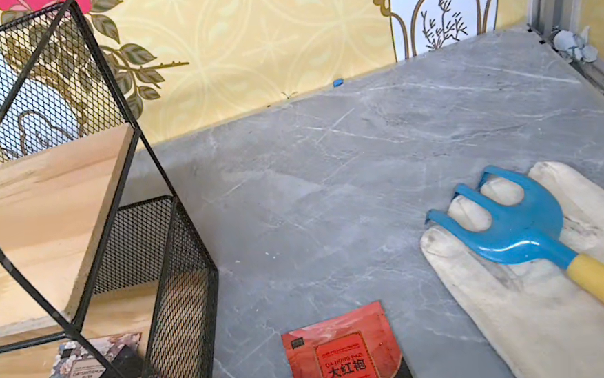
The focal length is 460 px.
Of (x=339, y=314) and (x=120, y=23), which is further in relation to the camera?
(x=120, y=23)

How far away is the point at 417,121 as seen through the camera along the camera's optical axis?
1.669 feet

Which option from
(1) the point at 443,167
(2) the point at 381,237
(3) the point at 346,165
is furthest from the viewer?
(3) the point at 346,165

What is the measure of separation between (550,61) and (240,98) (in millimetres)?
349

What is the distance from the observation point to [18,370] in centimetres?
38.0

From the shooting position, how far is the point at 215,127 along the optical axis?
600 millimetres

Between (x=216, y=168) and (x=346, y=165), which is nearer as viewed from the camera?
(x=346, y=165)

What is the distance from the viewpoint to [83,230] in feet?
0.799

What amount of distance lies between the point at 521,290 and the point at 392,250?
0.096 meters

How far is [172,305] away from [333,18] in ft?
1.230

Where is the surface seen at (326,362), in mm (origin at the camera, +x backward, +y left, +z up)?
(-338, -16, -116)

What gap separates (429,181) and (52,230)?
32.4 cm

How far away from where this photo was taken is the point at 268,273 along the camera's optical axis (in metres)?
0.412

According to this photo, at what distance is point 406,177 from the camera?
0.455 m

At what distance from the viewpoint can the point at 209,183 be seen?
522 mm

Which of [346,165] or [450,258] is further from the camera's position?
[346,165]

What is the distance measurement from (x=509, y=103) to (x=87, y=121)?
440 mm

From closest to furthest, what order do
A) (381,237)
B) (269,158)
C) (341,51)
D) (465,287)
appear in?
(465,287) → (381,237) → (269,158) → (341,51)

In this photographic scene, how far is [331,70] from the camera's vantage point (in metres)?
0.615

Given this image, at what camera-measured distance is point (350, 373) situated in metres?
0.329

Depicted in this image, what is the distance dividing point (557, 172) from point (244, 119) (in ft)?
1.121

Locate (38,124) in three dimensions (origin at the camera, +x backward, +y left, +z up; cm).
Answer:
(-48.2, 29.4, 6.7)

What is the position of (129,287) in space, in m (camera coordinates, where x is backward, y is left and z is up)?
(-0.416, 0.162, -0.087)
